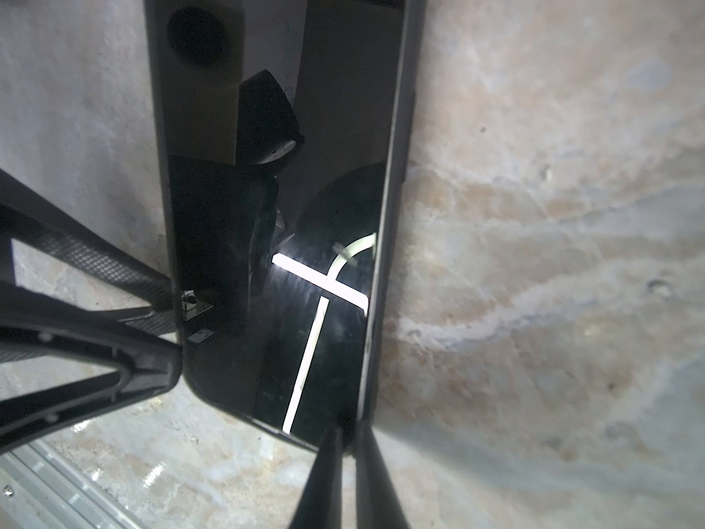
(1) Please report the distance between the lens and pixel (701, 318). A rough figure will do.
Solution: 0.07 m.
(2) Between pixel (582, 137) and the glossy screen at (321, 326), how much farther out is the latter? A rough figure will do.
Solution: 0.03 m.
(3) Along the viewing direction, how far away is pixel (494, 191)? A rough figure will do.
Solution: 0.07 m.
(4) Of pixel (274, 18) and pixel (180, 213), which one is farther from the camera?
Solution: Pixel (180, 213).
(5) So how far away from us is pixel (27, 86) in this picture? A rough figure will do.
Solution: 0.12 m.
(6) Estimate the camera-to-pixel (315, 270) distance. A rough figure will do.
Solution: 0.09 m.
